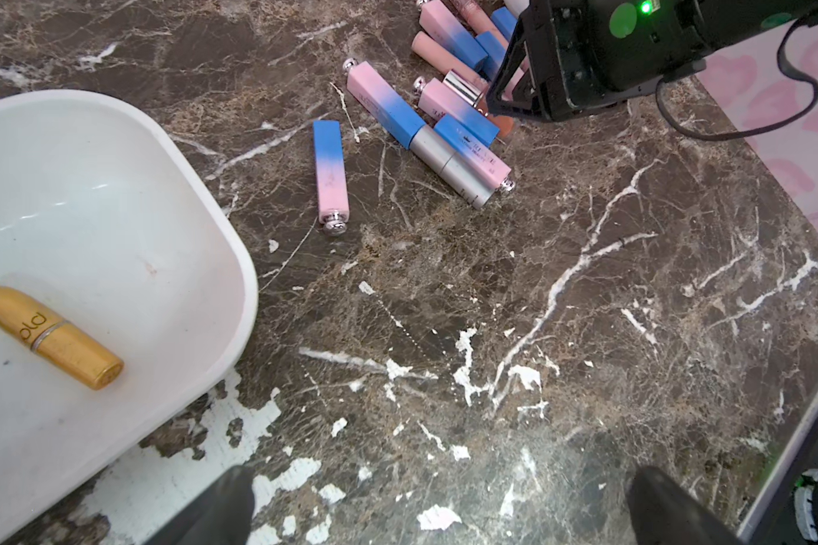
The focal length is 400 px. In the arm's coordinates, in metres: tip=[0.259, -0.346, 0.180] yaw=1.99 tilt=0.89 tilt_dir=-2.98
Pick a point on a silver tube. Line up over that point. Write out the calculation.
Silver tube: at (433, 151)
Where the gripper would land: (361, 452)
Error right in the image ~ 0.038 m
Error up in the image ~ 0.200 m
Image right, in the arm's axes = (cos(yaw), sin(yaw)) = (cos(1.99), sin(1.99)) = (-0.407, 0.913)
Image up, in the arm's axes = (-sin(yaw), cos(yaw)) = (-0.913, -0.407)
Move = error right * image right + error up * image up = 0.038 * (-0.407, 0.913) + 0.200 * (-0.913, -0.407) = (-0.198, -0.047) m
New position = tip + move = (0.259, -0.346) + (-0.198, -0.047) = (0.061, -0.393) m
Distance to move = sqrt((-0.198)**2 + (-0.047)**2) = 0.204 m
Already lined up (within 0.02 m)? 0.204 >= 0.02, so no
